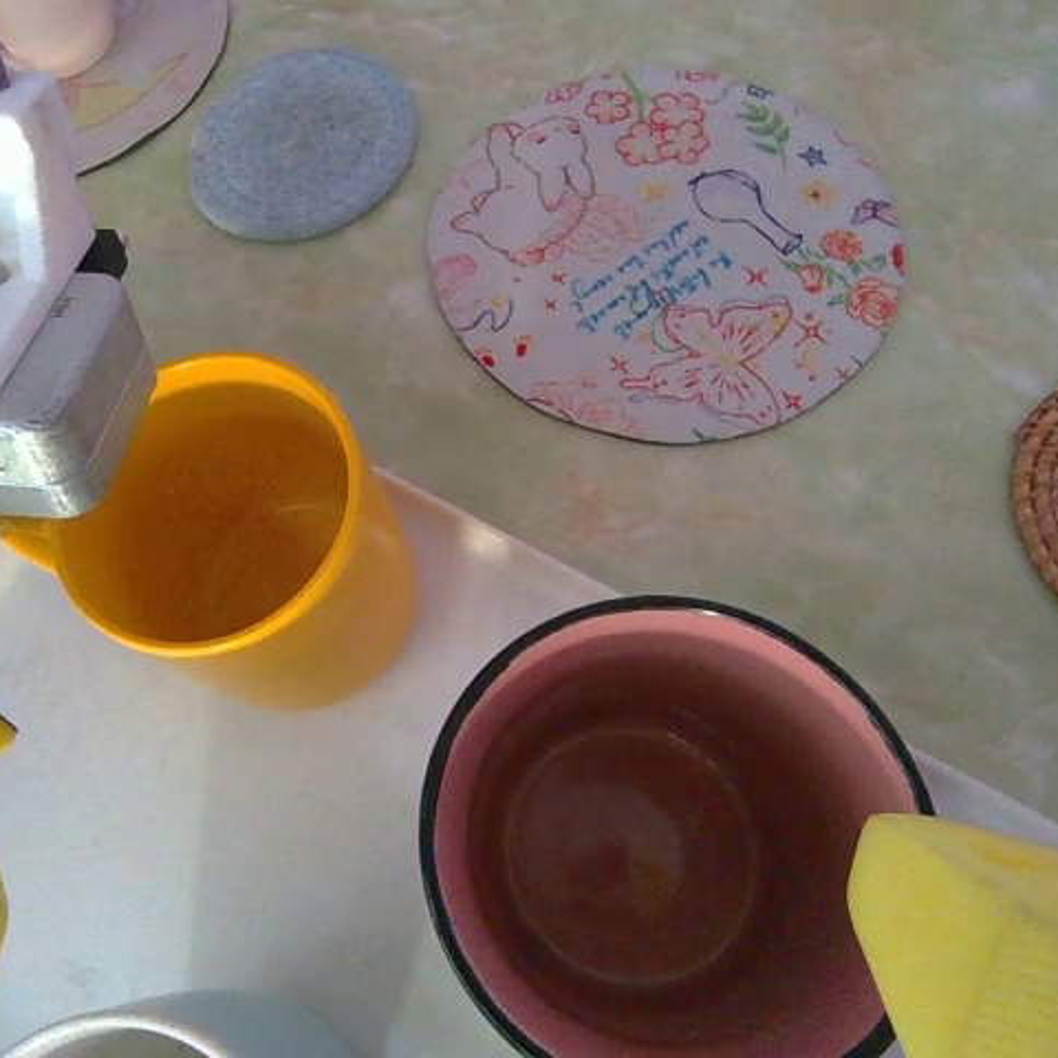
**Does dragging the grey-blue coaster seen at <307, 144> rightward take it away from the middle of the image? Format: JSON**
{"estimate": "no"}

**From the middle of the image, which direction, left or right, should a sideways sweep go so that it reaches the border having never met the grey-blue coaster seen at <307, 144>? Format: JSON**
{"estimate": "right"}

